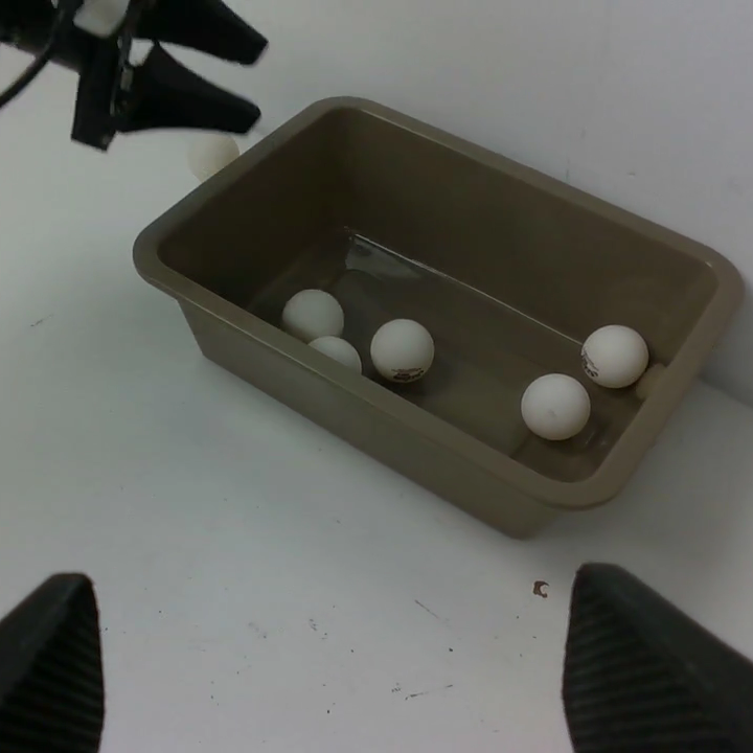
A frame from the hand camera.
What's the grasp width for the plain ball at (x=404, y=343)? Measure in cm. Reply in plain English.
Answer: Best guess: 4.0 centimetres.
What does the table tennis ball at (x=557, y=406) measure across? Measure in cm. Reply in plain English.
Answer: The table tennis ball at (x=557, y=406): about 3.9 centimetres.
